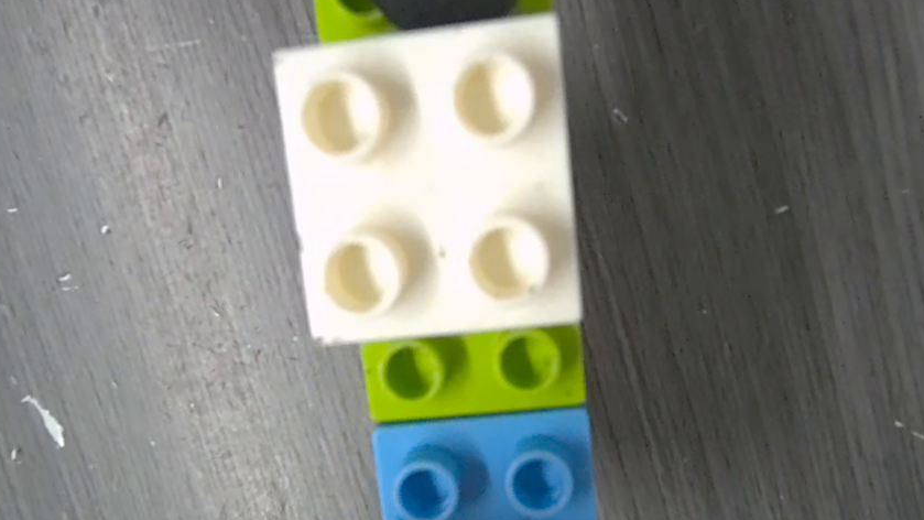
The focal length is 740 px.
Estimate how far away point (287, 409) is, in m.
0.191
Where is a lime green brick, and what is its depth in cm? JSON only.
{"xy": [499, 369], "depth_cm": 9.3}
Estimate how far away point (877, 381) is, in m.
0.175
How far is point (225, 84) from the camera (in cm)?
18.2
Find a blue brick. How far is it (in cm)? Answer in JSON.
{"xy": [477, 479], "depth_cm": 9.9}
